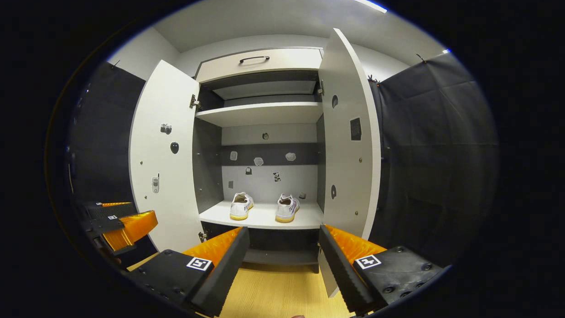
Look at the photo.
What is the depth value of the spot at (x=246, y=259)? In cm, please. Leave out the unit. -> 43.6
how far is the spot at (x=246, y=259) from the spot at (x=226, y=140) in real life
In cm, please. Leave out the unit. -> 65.9
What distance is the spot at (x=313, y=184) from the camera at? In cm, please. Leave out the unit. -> 71.6
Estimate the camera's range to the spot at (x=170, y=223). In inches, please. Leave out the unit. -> 11.5
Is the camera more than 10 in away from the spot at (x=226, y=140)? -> yes
